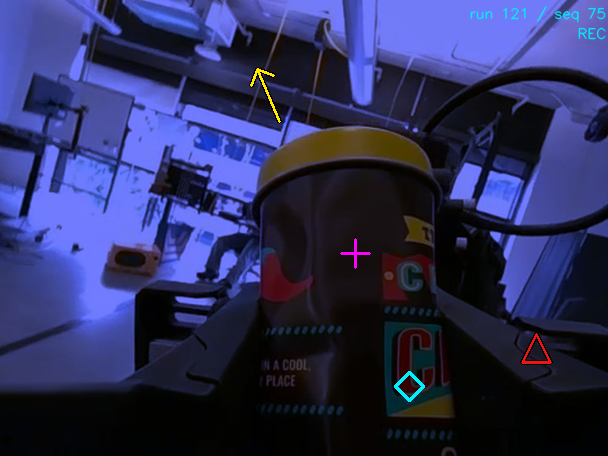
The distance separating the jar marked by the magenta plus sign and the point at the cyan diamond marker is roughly 0.03m.
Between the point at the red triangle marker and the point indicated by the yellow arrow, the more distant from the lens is the point indicated by the yellow arrow.
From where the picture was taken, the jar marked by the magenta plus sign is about 0.08m away.
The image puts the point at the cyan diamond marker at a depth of 0.08m.
